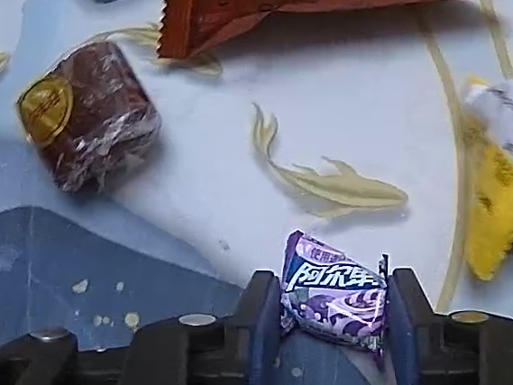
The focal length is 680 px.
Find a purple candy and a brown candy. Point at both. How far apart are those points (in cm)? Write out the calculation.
Purple candy: at (331, 297), depth ≈ 16.2 cm
Brown candy: at (91, 117), depth ≈ 16.4 cm
Difference across the image ≈ 7.5 cm
Depth difference = 16.4 - 16.2 = 0.2 cm
Total distance = √(difference across the image² + depth difference²) = √(7.5² + 0.2²) = 7.5 cm
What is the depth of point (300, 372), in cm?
16.1
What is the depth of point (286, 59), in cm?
20.6
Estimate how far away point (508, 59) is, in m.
0.210
